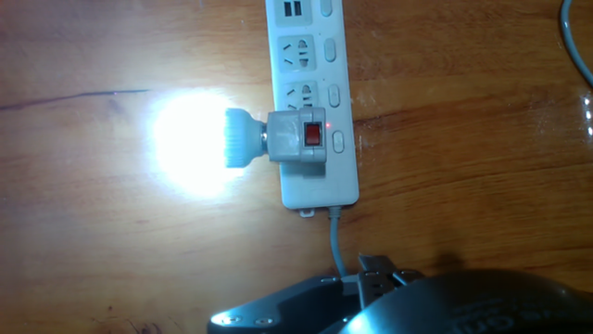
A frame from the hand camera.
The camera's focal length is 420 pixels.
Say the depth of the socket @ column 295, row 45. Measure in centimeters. 38.2 centimetres
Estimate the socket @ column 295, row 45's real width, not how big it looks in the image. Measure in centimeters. 3.2 centimetres
